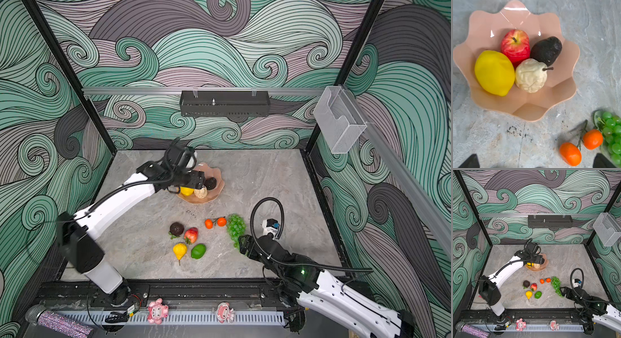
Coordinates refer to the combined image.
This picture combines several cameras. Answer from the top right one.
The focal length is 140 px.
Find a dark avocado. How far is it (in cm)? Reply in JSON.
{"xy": [545, 50], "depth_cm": 28.8}
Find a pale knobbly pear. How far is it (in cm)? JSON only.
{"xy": [531, 78], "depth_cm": 25.7}
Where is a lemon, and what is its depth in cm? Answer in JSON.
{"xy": [493, 72], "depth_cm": 24.1}
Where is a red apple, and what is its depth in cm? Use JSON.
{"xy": [515, 45], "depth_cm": 28.0}
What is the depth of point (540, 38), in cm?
35.4
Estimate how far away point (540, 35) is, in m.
0.353
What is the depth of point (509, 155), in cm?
27.4
